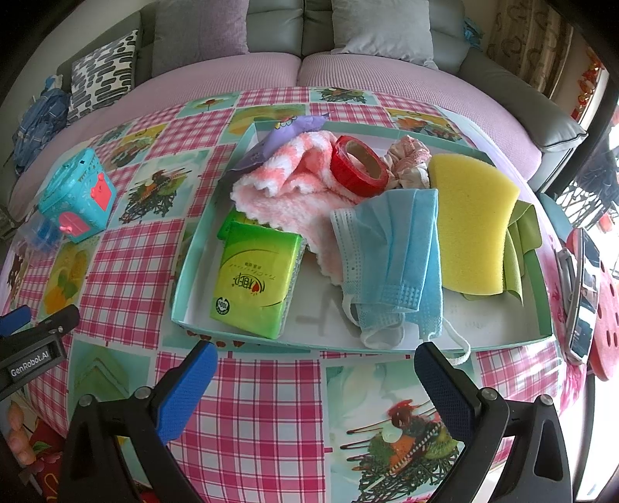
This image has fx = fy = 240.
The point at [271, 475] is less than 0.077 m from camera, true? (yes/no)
no
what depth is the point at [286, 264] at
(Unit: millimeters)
132 mm
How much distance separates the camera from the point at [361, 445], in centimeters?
11.8 cm
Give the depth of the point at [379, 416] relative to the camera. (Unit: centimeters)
12.9 cm
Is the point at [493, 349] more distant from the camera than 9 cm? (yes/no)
yes
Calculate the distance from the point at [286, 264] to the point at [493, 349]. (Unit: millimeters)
166 mm
